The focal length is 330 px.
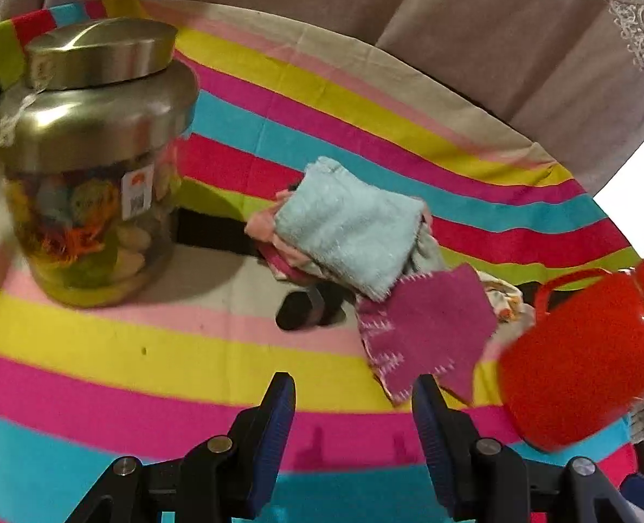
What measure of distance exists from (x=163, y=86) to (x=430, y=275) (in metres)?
0.246

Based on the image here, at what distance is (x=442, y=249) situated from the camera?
405 mm

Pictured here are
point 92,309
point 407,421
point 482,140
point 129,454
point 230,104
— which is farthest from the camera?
point 482,140

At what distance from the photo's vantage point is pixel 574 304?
0.228 meters

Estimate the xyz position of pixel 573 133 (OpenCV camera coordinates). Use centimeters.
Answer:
(46.2, -25.8, 46.6)

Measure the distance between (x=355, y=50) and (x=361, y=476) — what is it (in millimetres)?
489

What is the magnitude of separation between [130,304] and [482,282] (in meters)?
0.319

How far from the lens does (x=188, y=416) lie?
174 millimetres

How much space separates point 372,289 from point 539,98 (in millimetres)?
519

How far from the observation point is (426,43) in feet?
1.317

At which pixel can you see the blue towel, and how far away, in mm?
(352, 233), 244 mm

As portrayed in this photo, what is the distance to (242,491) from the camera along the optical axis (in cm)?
6.2

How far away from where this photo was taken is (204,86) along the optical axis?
361 mm

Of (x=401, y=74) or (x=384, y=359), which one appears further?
(x=401, y=74)

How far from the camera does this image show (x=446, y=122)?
18.83 inches

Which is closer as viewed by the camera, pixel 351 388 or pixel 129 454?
pixel 129 454

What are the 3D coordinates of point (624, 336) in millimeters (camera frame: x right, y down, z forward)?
(225, 51, 170)

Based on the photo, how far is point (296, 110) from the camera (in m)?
0.417
